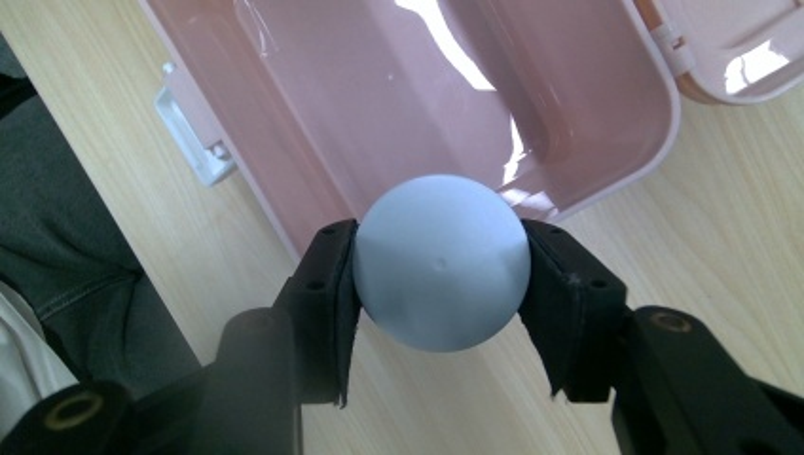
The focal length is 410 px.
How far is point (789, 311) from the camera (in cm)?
28.9
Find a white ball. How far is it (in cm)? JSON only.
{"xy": [442, 251], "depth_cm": 8.9}
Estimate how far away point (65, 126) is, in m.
0.289
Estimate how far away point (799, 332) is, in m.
0.290
